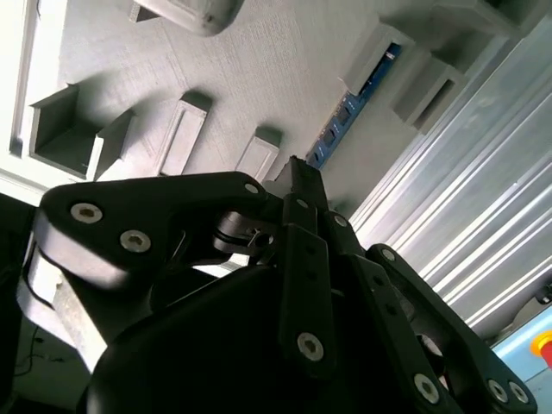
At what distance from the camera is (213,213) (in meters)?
0.106

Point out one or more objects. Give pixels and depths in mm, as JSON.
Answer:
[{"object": "grey fixture tray", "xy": [184, 134], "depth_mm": 205}]

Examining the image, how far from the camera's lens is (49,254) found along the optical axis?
0.072 m

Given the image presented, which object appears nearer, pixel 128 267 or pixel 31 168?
pixel 128 267

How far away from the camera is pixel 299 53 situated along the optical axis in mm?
188

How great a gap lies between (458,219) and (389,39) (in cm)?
15.4

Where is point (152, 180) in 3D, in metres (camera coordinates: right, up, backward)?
(-0.035, 0.007, -0.097)

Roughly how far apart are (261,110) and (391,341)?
16.0 cm

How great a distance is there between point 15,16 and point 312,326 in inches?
9.01

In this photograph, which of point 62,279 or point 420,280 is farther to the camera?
point 420,280

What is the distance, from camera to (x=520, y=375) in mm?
300

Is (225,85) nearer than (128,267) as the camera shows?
No

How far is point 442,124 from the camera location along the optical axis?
21.5 centimetres

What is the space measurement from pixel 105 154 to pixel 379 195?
179 millimetres

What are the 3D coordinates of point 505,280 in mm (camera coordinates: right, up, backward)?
(197, -65, -289)

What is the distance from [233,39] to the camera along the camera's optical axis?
18.4 cm

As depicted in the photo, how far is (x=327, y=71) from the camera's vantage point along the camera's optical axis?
19.3cm

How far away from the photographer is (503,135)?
0.219m
